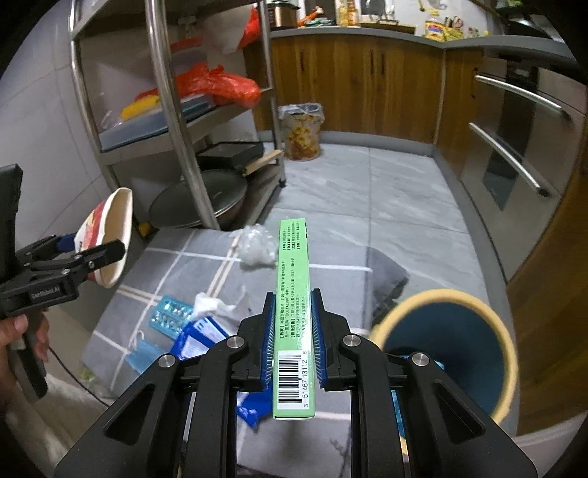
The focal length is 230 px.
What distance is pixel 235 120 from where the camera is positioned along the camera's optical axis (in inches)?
46.22

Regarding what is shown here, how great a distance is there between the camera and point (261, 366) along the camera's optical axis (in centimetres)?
7.1

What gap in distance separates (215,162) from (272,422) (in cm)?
82.5

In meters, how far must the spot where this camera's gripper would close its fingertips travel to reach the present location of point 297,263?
0.025

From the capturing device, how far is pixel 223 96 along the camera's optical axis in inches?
18.22

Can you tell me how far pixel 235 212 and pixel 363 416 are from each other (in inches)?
24.66

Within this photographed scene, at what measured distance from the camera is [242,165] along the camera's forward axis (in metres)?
0.752

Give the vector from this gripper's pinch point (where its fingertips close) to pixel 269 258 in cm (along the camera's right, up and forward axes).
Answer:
(-4.7, 0.9, 28.6)

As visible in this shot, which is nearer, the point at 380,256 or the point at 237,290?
the point at 237,290

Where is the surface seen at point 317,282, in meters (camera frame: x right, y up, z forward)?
(0.039, -0.067, 0.377)

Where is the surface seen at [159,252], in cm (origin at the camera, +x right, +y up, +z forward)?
(-31.6, -2.2, 46.2)

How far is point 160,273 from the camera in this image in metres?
0.419

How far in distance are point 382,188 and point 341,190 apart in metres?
0.201

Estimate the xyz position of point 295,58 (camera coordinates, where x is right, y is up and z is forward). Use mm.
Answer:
(6, 1098, 1018)

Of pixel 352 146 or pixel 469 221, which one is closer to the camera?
pixel 469 221

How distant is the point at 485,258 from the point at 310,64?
132.6 cm

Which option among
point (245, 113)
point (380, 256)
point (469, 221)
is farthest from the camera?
point (245, 113)

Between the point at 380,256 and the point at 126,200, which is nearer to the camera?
the point at 126,200

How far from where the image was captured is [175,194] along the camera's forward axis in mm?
655

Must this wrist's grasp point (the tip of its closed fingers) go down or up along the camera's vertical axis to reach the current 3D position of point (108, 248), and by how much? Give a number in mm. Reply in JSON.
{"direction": "up", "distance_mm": 32}

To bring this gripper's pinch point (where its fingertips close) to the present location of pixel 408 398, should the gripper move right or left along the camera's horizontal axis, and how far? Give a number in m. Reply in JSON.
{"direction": "right", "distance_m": 0.038}

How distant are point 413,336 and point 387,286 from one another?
0.396ft

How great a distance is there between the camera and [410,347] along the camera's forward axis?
0.392m

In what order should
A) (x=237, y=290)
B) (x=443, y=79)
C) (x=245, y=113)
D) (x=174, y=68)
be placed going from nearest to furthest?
(x=237, y=290)
(x=174, y=68)
(x=443, y=79)
(x=245, y=113)

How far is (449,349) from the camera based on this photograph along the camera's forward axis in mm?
334

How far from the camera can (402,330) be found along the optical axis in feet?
1.063

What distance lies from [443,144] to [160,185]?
1.458m
